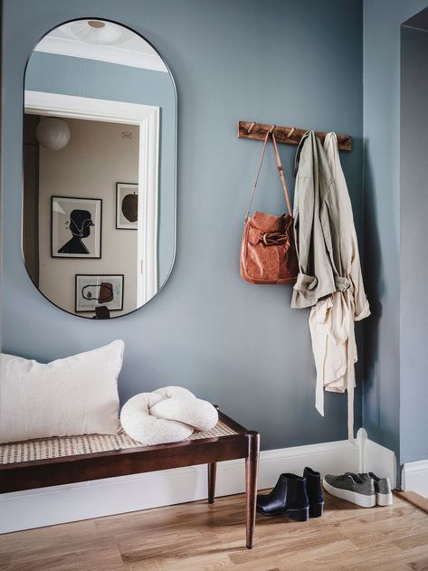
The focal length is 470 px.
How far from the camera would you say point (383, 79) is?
94.1 inches

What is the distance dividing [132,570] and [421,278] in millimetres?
1796

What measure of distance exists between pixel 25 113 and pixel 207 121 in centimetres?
79

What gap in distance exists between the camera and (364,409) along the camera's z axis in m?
2.50

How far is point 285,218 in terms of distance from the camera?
7.42ft

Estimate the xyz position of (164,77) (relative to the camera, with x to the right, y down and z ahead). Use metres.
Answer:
(-0.22, -0.93, 2.12)

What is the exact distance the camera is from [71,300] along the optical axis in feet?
6.53

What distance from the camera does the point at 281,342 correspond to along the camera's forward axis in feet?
7.73

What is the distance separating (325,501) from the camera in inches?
85.5

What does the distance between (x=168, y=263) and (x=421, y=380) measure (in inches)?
53.6

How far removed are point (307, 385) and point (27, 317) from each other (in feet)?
4.49

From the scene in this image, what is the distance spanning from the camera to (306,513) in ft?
6.52

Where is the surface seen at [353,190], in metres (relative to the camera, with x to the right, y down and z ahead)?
(0.74, -0.50, 2.51)

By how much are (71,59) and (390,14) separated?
155 cm

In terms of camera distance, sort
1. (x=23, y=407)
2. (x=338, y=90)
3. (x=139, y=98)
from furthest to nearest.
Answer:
(x=338, y=90), (x=139, y=98), (x=23, y=407)

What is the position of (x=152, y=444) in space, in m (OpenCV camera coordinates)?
(-0.22, 0.56, 1.68)

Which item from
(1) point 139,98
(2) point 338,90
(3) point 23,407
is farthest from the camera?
(2) point 338,90

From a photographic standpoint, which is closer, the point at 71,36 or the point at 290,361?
the point at 71,36

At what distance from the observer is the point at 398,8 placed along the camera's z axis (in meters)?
2.28

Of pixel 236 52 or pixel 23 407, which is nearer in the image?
pixel 23 407

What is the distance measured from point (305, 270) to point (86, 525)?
144 cm

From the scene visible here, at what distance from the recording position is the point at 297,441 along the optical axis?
2369 mm
